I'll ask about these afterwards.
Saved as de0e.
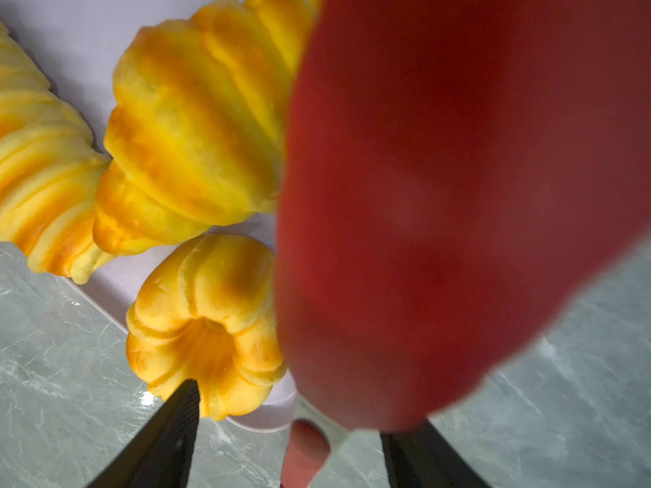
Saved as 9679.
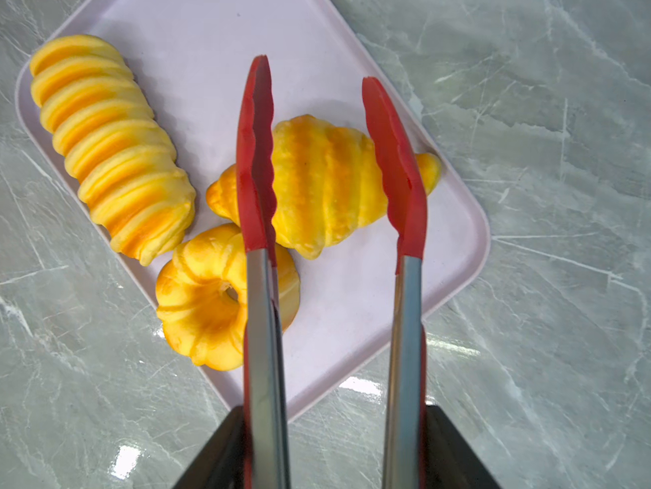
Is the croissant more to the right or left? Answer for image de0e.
left
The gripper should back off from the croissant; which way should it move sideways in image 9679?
right
